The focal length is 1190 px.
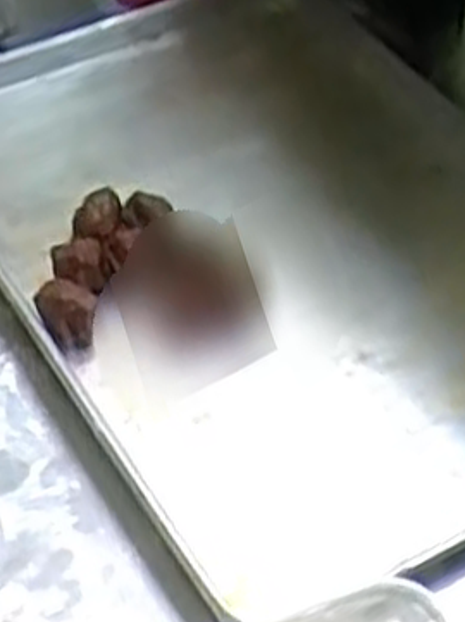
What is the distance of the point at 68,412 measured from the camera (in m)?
0.80

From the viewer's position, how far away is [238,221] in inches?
35.01

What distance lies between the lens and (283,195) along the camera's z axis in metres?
0.95

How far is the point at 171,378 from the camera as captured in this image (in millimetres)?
814

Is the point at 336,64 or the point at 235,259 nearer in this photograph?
the point at 235,259

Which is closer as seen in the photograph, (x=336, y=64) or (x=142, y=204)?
(x=142, y=204)

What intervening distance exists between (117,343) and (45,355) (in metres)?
0.05

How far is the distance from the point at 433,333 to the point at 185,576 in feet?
0.94

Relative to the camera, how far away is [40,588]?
27.93 inches

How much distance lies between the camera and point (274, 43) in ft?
3.46

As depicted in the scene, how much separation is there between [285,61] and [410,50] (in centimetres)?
12.1

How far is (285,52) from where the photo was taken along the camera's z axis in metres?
1.05

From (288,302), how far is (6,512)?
24.6 cm

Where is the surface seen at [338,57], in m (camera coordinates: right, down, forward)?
(0.090, -0.213, 1.036)

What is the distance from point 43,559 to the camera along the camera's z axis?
0.72 metres

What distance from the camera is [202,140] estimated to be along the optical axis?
98.2cm

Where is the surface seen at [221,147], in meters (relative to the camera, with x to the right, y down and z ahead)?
(-0.009, -0.131, 0.985)

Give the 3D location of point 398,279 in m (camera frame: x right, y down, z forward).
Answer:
(0.127, -0.023, 0.915)

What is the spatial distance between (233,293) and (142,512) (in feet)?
0.59

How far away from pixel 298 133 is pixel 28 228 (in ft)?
0.80
